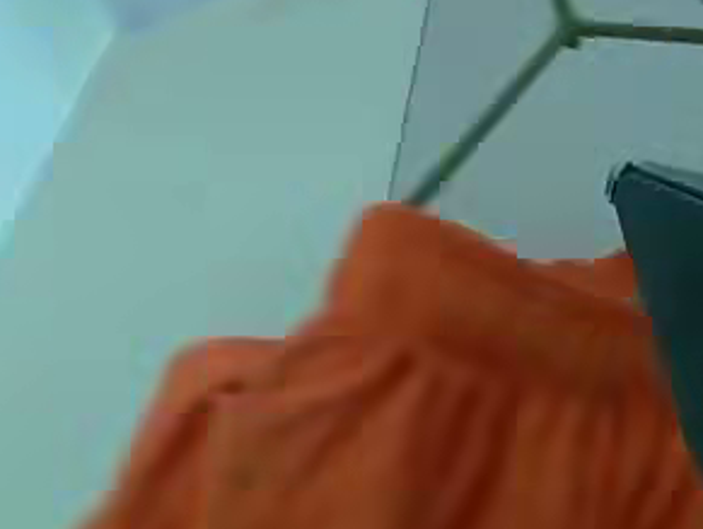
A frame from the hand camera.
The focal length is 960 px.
Prompt: Of point x=59, y=95 and point x=692, y=339, which has the smaller depth?
Response: Going with point x=692, y=339.

Prompt: What's the spatial distance between point x=692, y=339 and point x=59, y=95 in millimeters?
Response: Estimated: 831 mm.

Prompt: How much deeper does point x=97, y=18 sit in the image than point x=419, y=143 in millimeters?
Response: The gap is 358 mm.

Prompt: What's the distance from my viewpoint to point x=670, y=288 in millimeters?
Response: Estimated at 101 mm.

